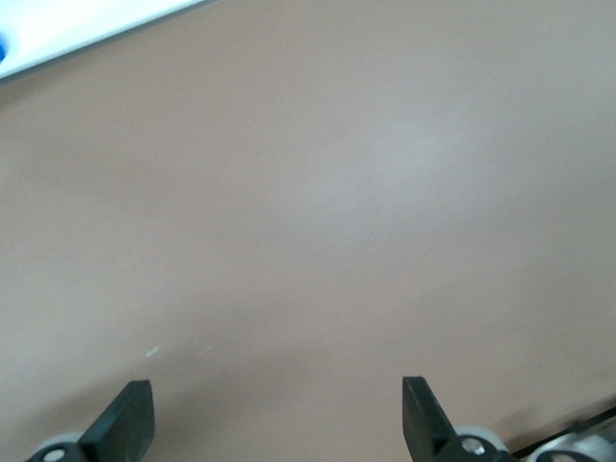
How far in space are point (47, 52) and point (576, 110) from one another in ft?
2.14

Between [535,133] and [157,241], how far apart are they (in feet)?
1.61

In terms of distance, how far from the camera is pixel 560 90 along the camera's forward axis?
1.757 feet

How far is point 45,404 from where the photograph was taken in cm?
49.8

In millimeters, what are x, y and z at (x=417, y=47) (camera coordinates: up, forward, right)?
(229, 528, 137)

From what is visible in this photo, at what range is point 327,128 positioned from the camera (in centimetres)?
52.1

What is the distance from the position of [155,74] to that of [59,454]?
492 millimetres

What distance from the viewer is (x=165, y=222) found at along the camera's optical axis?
0.51 meters

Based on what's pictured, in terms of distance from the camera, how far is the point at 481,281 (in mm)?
525

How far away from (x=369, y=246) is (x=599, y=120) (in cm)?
33.8

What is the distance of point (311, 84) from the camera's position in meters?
0.52

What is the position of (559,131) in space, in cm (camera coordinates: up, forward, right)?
(12.6, 53.4, 32.0)

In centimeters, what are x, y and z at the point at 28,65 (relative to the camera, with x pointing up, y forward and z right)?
(19.7, 49.6, -33.1)

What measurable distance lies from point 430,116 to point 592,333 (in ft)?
1.12

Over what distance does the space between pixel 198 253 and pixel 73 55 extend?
0.28m

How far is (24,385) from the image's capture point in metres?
0.50

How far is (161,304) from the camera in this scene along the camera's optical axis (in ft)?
1.66

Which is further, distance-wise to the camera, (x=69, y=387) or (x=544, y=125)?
(x=544, y=125)

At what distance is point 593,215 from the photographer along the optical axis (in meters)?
0.53
